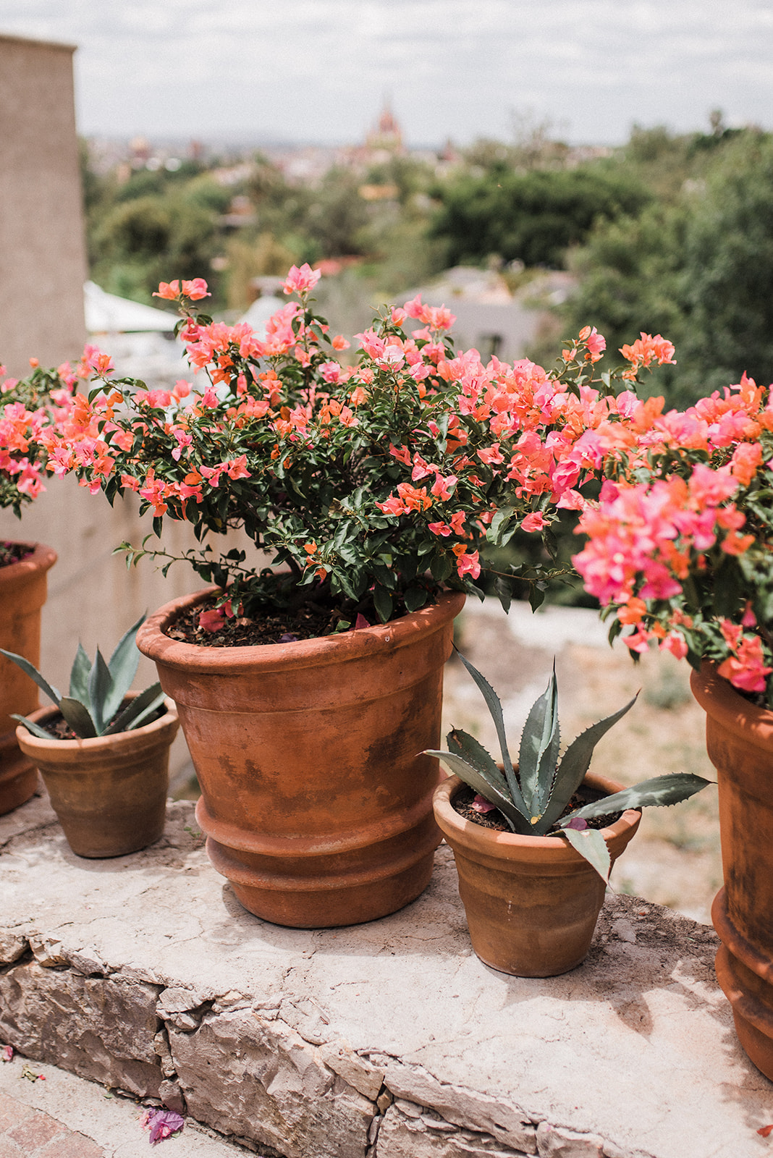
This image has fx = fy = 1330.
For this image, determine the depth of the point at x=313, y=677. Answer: 1.58 meters
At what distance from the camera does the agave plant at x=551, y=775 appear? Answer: 1.63 meters
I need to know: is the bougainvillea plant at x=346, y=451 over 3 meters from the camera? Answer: nope
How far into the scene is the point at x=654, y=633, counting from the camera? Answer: 1.27 meters
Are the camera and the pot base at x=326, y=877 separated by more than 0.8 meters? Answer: yep
